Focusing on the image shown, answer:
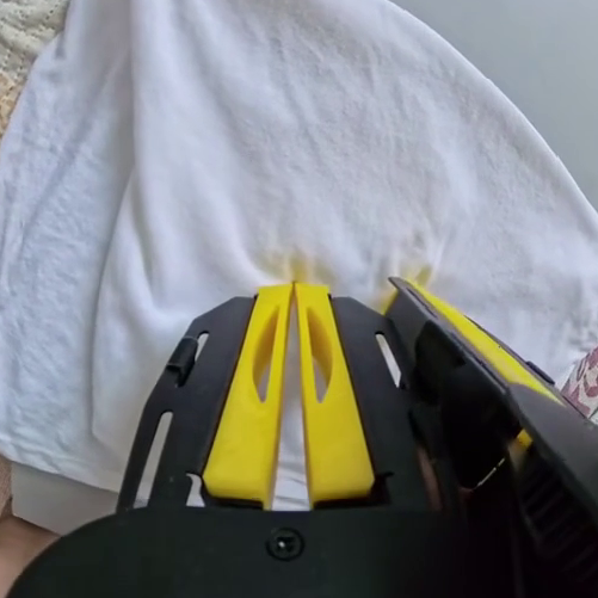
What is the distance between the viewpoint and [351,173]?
148 mm

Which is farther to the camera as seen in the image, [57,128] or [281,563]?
[57,128]

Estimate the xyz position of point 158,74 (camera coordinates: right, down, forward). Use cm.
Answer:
(-5.8, -9.2, 11.1)

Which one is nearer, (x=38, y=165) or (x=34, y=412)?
(x=38, y=165)

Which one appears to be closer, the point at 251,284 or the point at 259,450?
the point at 259,450

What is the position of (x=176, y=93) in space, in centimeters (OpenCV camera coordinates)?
(-5.1, -8.5, 11.8)

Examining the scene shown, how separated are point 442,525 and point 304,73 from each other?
0.160 m

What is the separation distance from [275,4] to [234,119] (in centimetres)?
5.6

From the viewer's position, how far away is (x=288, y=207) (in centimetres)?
14.7

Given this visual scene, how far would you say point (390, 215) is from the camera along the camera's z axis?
15.9 centimetres

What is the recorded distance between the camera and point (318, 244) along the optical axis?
156mm

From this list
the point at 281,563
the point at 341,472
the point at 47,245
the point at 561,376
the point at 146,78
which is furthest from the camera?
the point at 561,376

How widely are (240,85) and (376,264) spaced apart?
107mm

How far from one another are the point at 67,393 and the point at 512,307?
0.924 ft

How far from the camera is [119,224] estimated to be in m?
0.134

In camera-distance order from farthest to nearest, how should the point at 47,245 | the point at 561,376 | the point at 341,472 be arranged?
1. the point at 561,376
2. the point at 47,245
3. the point at 341,472

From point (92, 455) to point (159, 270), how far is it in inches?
5.27

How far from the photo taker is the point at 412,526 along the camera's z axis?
0.162 ft

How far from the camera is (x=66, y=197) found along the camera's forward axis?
0.129 meters

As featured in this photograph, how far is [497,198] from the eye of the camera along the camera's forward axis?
16.9 centimetres

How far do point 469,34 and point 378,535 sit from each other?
22.7 cm

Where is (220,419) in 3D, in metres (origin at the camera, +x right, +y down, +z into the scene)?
(-0.018, 0.028, 0.074)

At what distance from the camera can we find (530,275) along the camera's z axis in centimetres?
19.3
